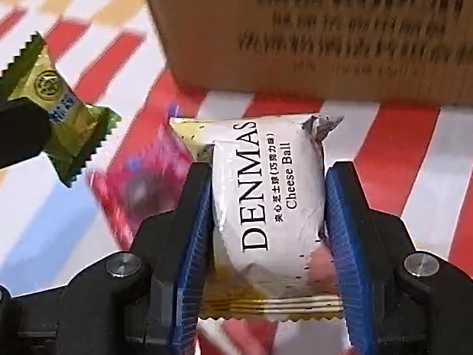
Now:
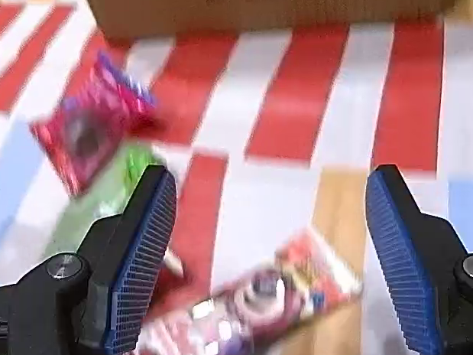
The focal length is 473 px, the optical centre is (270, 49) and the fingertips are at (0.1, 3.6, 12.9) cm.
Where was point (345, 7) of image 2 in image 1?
[440, 90]
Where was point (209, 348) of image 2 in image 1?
out of view
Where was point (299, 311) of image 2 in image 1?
out of view
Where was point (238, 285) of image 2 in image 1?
out of view
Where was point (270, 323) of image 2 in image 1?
out of view
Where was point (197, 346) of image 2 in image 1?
out of view
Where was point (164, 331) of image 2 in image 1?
out of view
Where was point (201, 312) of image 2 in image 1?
out of view
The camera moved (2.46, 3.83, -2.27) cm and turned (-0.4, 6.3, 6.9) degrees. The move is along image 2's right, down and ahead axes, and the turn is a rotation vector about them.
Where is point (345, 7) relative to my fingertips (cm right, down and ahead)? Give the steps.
Match in image 1: (440, 90)
Lens distortion: small
With the camera's turn undone = (440, 90) rotated by (0.4, -6.3, -6.9) degrees = (387, 68)
Disparity in y = 68 − 7 = 61 px
Pixels from centre = 68 − 49 = 19 px
Depth = (focal length × move down − pixels from centre × move ahead) / disparity = (473 × 3.83 − 19 × (-2.27)) / 61 = (1811.59 − (-43.13)) / 61 = 1854.72 / 61 = 30.4 cm
Right of the camera = (x − centre x) × depth / focal length = (345 − 270) × 30.4 / 473 = 4.8 cm
Down from the camera = (y − centre y) × depth / focal length = (7 − 49) × 30.4 / 473 = -2.7 cm
From the fingertips = (right, down, depth) − fingertips = (4.8, -2.7, 30.4) − (0.1, 3.6, 12.9) = (4.7, -6.3, 17.5) cm
Between the fingers? no
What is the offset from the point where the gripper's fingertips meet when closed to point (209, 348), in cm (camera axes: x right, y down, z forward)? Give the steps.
Match in image 1: out of view, so can't triangulate
Depth ≈ 17.4 cm
Right of the camera ≈ -2.6 cm
Down from the camera ≈ 12.9 cm
From the fingertips = (right, down, depth) − fingertips = (-2.6, 12.9, 17.4) − (0.1, 3.6, 12.9) = (-2.7, 9.3, 4.5) cm
Between the fingers? no
